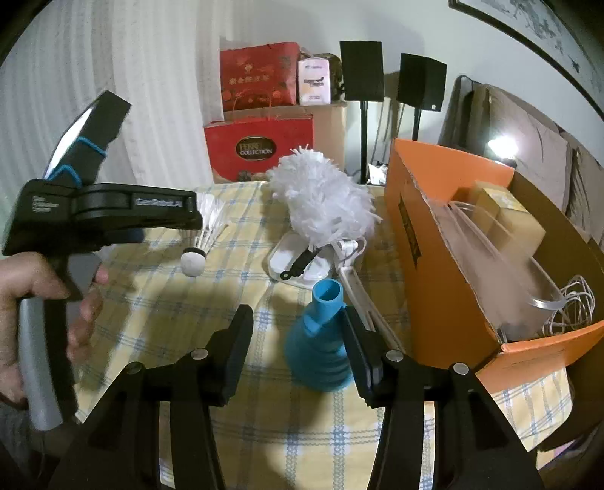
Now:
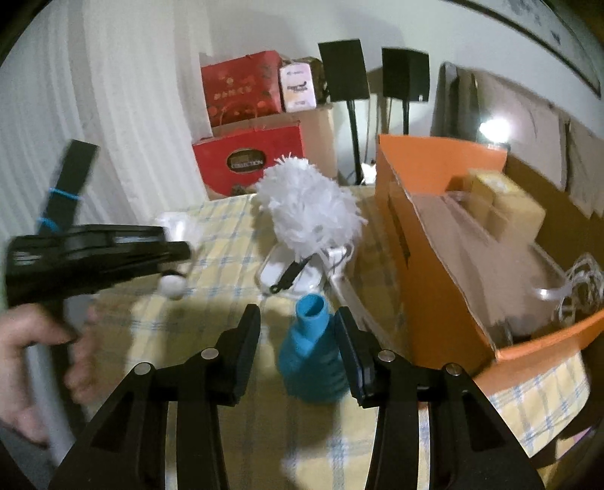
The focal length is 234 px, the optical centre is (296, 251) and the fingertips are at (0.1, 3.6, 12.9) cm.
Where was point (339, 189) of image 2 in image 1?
[356, 185]
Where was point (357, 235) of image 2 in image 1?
[370, 231]
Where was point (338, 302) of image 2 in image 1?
[346, 294]
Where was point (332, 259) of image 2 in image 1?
[344, 251]
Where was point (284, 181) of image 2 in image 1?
[302, 171]
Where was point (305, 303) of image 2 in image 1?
[321, 286]
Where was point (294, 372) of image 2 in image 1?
[301, 358]
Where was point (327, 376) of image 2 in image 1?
[332, 365]
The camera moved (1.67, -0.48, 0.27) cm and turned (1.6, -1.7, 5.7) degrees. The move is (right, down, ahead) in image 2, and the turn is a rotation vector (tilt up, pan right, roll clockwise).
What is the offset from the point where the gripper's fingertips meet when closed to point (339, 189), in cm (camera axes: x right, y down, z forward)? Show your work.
Match in image 1: (356, 185)
Lens distortion: too large to triangulate
Depth by eye ~ 20.2 cm
Right of the camera ~ 3.9 cm
Down from the camera ~ -5.6 cm
From the fingertips = (right, down, depth) - fingertips = (3.9, -5.6, 20.2) - (0.1, 3.6, 12.9) = (3.8, -9.2, 7.3) cm
Would closing now pinch that exact spot? no
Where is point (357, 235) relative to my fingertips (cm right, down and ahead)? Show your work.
Match in image 1: (370, 231)
Lens distortion: too large to triangulate
Depth by eye ~ 18.5 cm
Right of the camera ~ 5.0 cm
Down from the camera ~ -1.3 cm
From the fingertips = (right, down, depth) - fingertips = (5.0, -1.3, 18.5) - (0.1, 3.6, 12.9) = (4.9, -4.9, 5.6) cm
Would closing now pinch that exact spot? no
